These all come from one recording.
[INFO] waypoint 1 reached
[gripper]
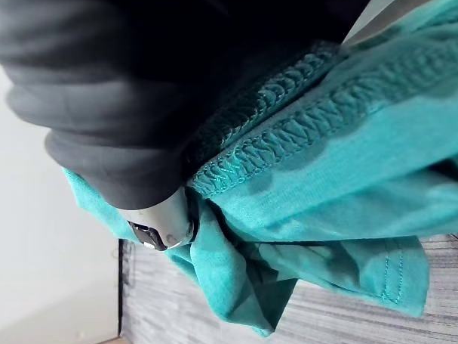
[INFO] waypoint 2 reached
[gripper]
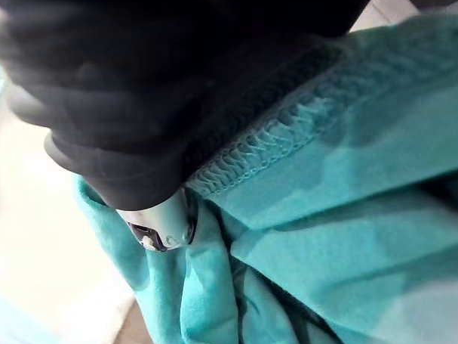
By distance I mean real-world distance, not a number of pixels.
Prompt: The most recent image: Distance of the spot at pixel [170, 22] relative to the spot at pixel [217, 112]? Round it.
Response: Roughly 3 cm.

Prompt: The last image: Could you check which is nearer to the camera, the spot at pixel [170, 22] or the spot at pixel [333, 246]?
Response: The spot at pixel [170, 22], by the look of it.

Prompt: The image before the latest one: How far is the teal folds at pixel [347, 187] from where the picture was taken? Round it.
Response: 6 cm.

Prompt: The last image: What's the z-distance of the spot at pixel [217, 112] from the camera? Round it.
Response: About 7 cm.

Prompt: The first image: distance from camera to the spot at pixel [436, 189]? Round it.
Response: Around 6 cm.

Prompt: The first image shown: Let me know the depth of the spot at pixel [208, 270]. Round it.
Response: Close to 9 cm.

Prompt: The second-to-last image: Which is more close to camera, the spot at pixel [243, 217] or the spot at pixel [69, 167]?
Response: The spot at pixel [69, 167] is nearer the lens.

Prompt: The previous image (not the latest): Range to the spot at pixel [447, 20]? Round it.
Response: The depth is 5 cm.

